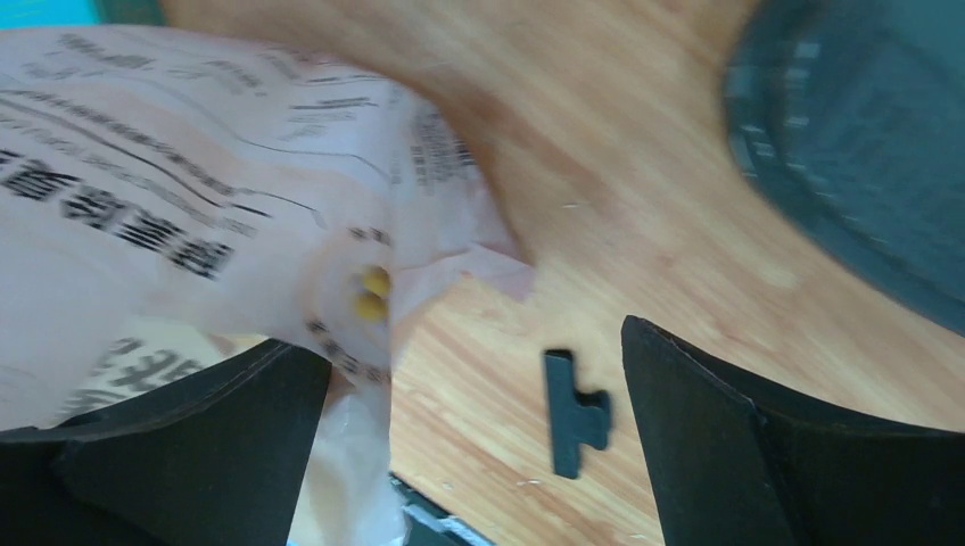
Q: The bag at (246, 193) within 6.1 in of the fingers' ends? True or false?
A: True
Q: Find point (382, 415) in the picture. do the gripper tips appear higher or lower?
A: Higher
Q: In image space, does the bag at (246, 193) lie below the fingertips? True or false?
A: False
